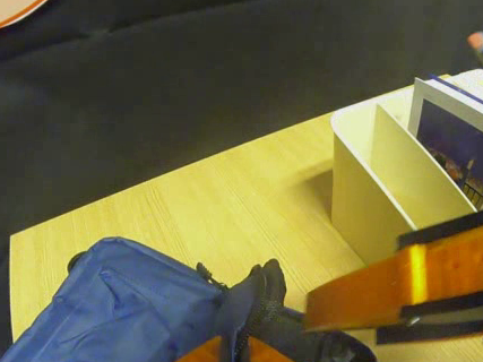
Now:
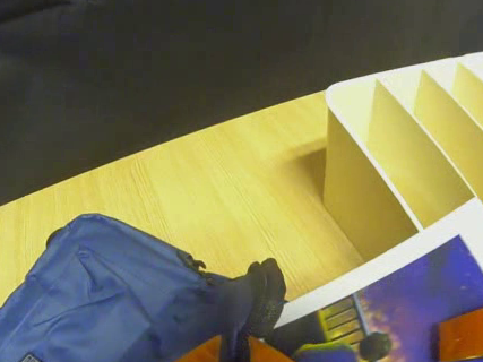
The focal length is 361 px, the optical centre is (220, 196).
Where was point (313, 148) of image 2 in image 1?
[320, 170]
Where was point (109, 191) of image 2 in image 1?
[126, 217]
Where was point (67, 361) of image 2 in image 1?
out of view
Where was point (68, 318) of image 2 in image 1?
[93, 334]
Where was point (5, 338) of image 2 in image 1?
[34, 356]
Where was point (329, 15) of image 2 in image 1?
[330, 42]
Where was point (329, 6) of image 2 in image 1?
[330, 33]
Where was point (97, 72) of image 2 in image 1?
[114, 102]
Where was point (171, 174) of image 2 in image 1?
[185, 199]
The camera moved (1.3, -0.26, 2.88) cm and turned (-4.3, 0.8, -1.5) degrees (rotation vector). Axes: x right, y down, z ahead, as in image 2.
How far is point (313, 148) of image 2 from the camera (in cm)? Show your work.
Match in image 1: (320, 170)
Lens distortion: too large to triangulate
Depth by eye ≈ 59.2 cm
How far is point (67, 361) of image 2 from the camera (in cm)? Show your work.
Match in image 1: out of view, so can't triangulate
Depth by eye ≈ 30.0 cm
